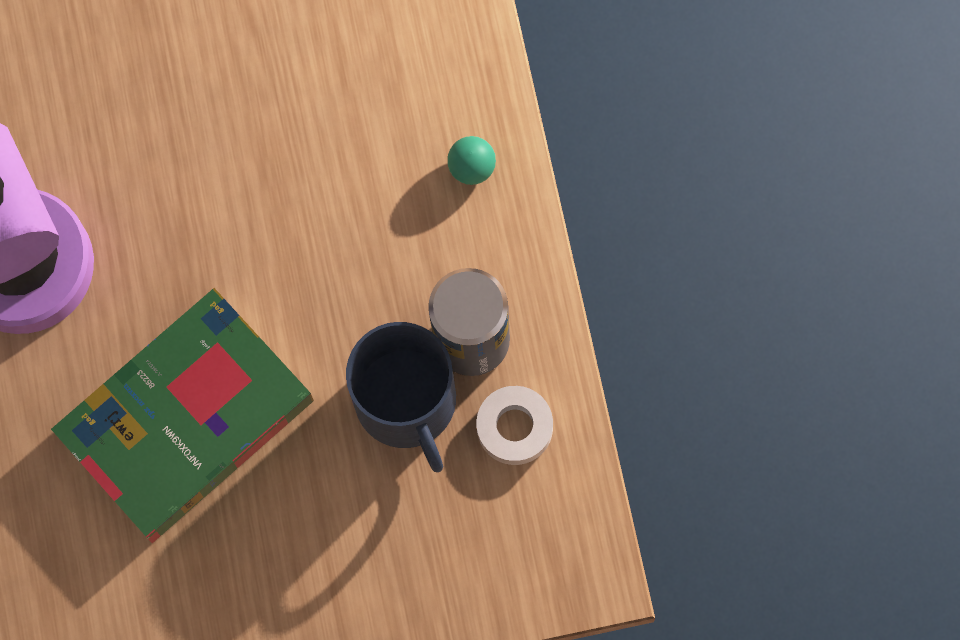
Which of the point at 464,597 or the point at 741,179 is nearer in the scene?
the point at 464,597

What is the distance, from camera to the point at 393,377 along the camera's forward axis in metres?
2.180

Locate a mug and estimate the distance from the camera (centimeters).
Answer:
(402, 387), 217.8 centimeters

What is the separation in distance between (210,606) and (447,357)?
0.978ft

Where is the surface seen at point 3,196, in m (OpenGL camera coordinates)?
(-0.380, 0.099, -2.001)

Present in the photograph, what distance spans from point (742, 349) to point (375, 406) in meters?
0.889

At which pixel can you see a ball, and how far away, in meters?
(471, 160), 2.188 meters

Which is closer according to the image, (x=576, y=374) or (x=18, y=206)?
(x=18, y=206)

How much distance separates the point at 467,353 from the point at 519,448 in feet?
0.346

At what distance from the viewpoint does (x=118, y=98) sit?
7.395 ft

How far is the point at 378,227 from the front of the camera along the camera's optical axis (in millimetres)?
2218

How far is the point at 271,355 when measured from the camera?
2.159 m

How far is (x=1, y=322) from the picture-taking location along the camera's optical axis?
217.1 cm

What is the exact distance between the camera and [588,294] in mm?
2987

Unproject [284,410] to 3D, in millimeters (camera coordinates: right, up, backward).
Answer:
(-167, -77, -2147)

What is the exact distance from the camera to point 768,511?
9.574 feet

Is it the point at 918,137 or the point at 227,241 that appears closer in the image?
the point at 227,241

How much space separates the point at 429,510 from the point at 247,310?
0.788 ft

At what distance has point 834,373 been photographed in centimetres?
295.7
